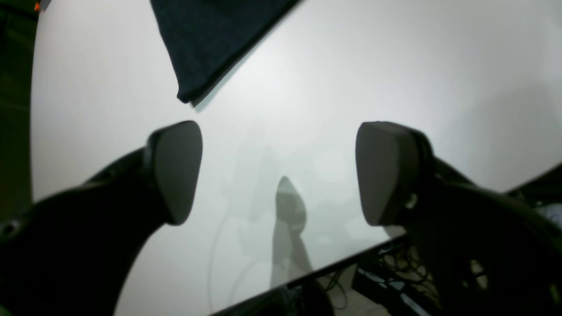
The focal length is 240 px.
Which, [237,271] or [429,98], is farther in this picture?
[237,271]

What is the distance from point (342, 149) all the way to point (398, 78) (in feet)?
0.17

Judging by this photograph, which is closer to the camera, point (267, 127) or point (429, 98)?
point (429, 98)

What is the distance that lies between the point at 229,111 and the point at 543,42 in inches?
7.38

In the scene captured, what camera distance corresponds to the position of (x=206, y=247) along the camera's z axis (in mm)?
198

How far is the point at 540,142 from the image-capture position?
0.10 meters

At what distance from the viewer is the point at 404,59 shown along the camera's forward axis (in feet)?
0.44

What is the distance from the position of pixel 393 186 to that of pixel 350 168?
0.08 m

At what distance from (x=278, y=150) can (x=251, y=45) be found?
90 mm

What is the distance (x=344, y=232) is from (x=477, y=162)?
0.07m

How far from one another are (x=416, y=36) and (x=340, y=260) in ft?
0.44

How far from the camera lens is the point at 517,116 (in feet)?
0.35

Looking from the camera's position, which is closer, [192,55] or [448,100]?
[448,100]

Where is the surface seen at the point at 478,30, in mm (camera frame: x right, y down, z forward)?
(96, -65, 117)

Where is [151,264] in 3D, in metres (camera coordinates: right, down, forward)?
(-0.133, 0.103, 0.235)

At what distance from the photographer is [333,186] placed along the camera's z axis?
145 mm

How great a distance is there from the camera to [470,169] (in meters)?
0.11

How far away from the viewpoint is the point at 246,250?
0.578ft

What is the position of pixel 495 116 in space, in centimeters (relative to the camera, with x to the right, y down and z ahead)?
(9.9, -2.0, 11.1)

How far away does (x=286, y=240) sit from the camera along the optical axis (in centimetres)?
15.9

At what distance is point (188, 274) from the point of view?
0.21m
